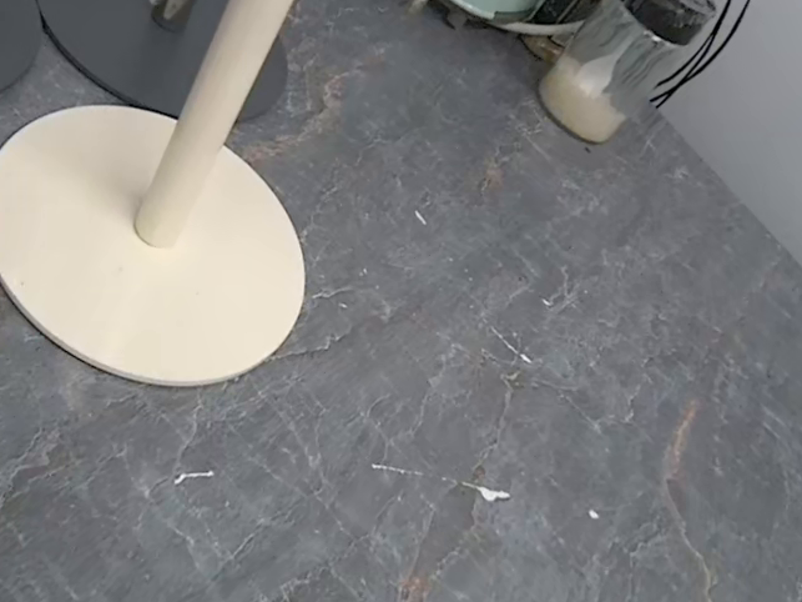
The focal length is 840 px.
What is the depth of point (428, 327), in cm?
40.5
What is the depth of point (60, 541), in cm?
26.6
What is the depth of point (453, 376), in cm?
39.2
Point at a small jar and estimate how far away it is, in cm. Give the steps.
Position in the image: (636, 36)
Edges: (584, 20), (662, 79)
Size in the image = sqrt((662 - 584)**2 + (79 - 20)**2) = 98 px
Actual size ~ 6.4 cm
Distance = focal length * actual size / size in the image = 840 * 6.4 / 98 = 54.9 cm
